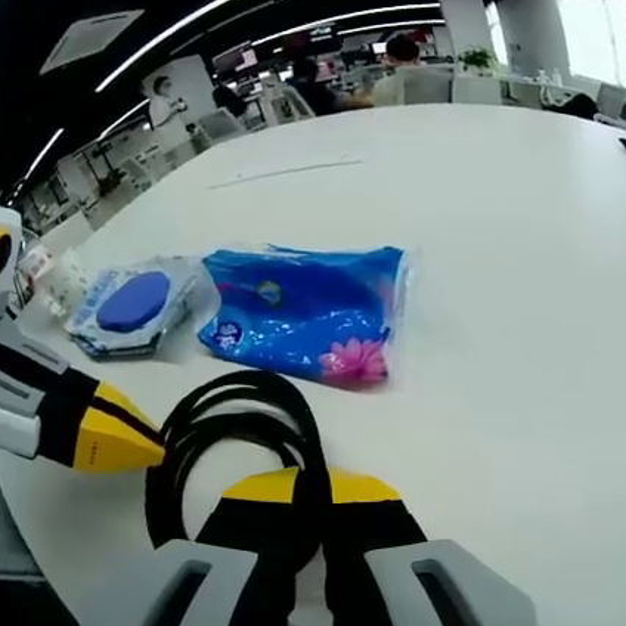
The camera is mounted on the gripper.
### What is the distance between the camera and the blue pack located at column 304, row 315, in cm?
19.1 cm

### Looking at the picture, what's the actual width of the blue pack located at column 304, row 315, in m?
0.074 m

